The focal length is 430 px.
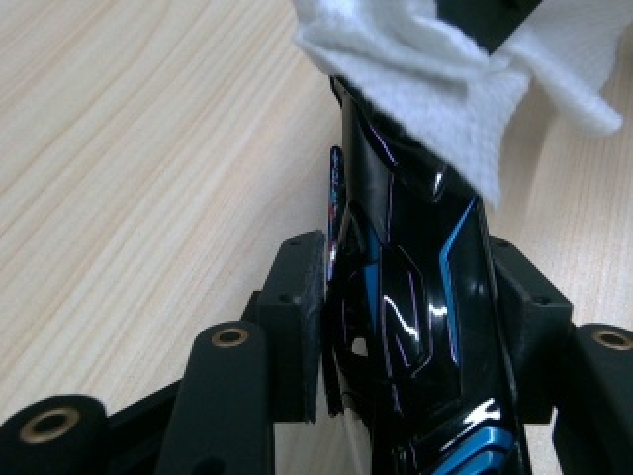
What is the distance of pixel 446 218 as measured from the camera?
0.080 m

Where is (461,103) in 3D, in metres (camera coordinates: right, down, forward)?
(0.028, -0.026, 0.080)

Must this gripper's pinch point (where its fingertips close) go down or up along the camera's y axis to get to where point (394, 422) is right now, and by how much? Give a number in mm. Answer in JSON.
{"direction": "down", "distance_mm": 23}

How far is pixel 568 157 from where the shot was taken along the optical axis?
16.2 cm

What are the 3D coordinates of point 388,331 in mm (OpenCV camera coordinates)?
(13, 16, 74)

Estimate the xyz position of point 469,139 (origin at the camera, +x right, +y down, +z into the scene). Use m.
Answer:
(0.030, -0.019, 0.080)

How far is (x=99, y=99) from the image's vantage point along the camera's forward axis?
0.204 m

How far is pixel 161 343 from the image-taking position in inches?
5.77

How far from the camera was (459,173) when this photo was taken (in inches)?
3.18

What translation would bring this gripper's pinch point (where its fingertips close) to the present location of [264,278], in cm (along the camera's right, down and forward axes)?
(-3.8, 0.7, 4.1)

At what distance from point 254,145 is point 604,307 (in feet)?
0.472

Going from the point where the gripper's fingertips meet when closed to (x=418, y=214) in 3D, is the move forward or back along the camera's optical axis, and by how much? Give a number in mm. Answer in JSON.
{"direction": "back", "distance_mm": 31}

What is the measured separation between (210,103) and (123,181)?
0.050 metres

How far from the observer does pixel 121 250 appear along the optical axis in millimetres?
165

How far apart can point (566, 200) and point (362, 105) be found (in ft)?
0.356

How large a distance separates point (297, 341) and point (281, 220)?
0.092 metres

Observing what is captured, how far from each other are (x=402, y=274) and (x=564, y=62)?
9.0 cm

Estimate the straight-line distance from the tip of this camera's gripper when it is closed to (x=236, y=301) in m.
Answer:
0.062

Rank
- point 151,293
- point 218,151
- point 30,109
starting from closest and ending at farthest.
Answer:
1. point 151,293
2. point 218,151
3. point 30,109

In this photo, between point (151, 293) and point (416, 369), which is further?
point (151, 293)

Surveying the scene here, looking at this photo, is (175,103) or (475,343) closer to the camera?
(475,343)

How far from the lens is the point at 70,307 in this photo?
0.157m

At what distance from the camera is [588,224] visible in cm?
14.7

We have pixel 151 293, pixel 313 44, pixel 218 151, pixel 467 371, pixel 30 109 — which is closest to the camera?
pixel 467 371

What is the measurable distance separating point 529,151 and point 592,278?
56mm

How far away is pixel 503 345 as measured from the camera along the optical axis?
0.236 feet
